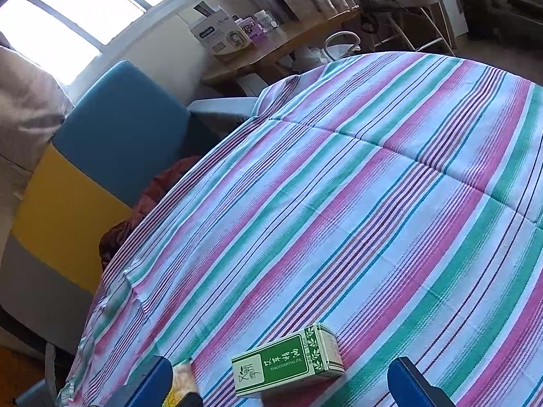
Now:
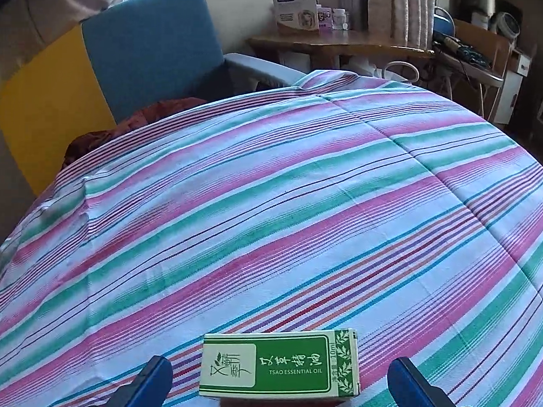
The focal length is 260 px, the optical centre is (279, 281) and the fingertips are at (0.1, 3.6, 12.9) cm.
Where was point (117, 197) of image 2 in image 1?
[154, 278]
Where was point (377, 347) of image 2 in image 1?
[357, 327]
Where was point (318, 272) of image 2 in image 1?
[302, 284]
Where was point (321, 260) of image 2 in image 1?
[302, 273]
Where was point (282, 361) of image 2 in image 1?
[276, 360]
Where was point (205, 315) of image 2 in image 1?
[238, 343]
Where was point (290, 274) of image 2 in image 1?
[284, 293]
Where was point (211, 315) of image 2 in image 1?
[242, 342]
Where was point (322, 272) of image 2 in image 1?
[304, 283]
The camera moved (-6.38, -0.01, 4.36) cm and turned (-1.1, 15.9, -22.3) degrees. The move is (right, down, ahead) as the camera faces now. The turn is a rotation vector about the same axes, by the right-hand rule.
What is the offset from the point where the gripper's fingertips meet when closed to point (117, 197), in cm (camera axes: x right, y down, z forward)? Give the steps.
Match in image 1: (154, 278)
Lens distortion: too large to triangulate
Depth ≈ 23.3 cm
Right of the camera ≈ -17.8 cm
Down from the camera ≈ -9.3 cm
Offset = (right, down, depth) − fingertips = (-17.8, -9.3, 23.3) − (0.1, 3.6, 12.9) = (-17.9, -12.9, 10.4) cm
Would closing now pinch that exact spot? no
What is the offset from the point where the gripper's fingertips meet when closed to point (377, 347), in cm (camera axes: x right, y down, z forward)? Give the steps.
Match in image 1: (357, 327)
Lens distortion: small
Without the rotation = (357, 327) rotated by (1.1, -15.9, 22.3) degrees = (263, 332)
Shift in x = 263 − 377 = -114 px
Pixels from centre = 263 − 279 = -16 px
Depth = (focal length × move right − pixels from centre × move ahead) / shift = (260 × (-6.38) − (-16) × 4.36) / (-114) = (-1658.8 − (-69.76)) / (-114) = -1589.04 / (-114) = 13.9 cm
Right of the camera ≈ 5.7 cm
Down from the camera ≈ 3.8 cm
Offset = (right, down, depth) − fingertips = (5.7, 3.8, 13.9) − (0.1, 3.6, 12.9) = (5.6, 0.2, 1.0) cm
Would closing now pinch that exact spot? no
